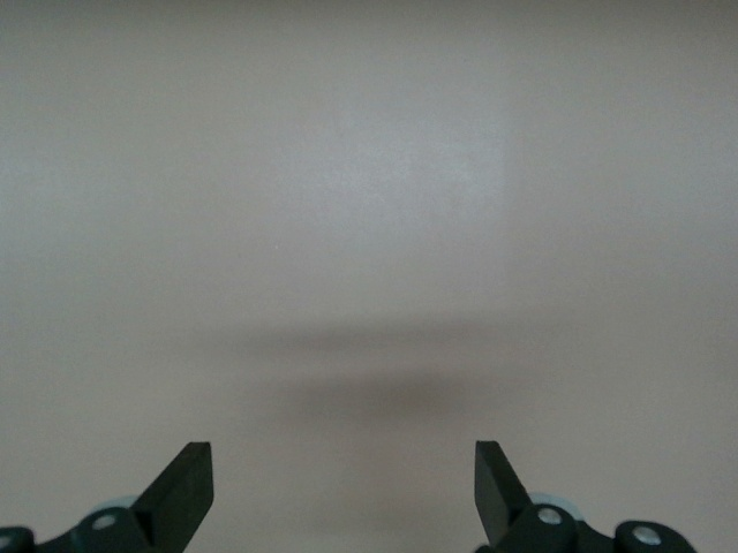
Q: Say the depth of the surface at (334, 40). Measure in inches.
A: That's 20.1 in.
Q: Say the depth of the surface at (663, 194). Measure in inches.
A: That's 20.4 in.
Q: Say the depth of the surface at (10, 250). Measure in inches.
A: That's 21.4 in.
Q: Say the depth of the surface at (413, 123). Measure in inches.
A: That's 20.4 in.
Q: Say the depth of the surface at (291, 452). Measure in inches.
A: That's 22.0 in.
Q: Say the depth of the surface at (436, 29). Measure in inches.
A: That's 19.9 in.
